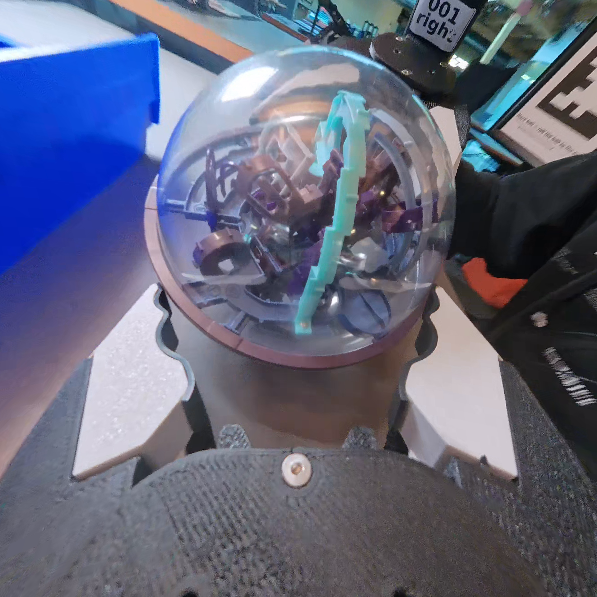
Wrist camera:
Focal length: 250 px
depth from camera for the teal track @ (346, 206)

The camera is 8.0 centimetres from the teal track @ (346, 206).

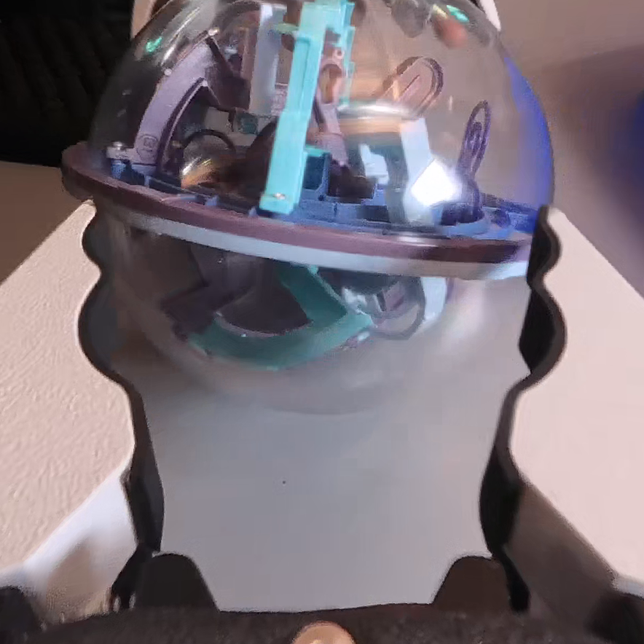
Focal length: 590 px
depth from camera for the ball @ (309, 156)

The camera is 13.2 centimetres from the ball @ (309, 156).

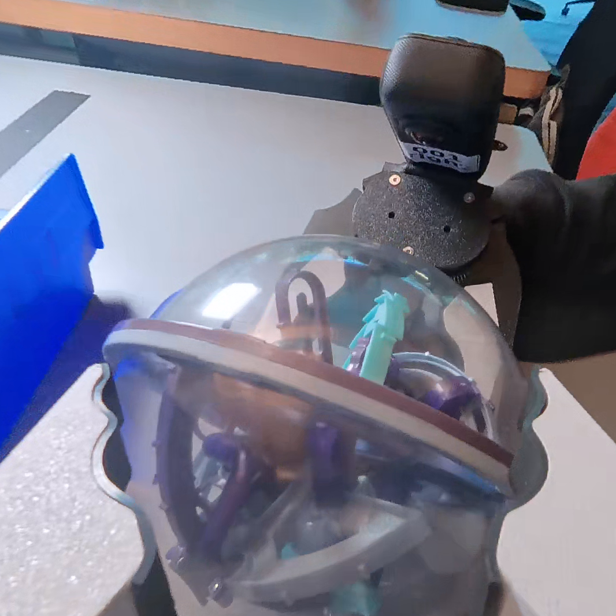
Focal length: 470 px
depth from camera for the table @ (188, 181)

The camera is 50.6 centimetres from the table @ (188, 181).

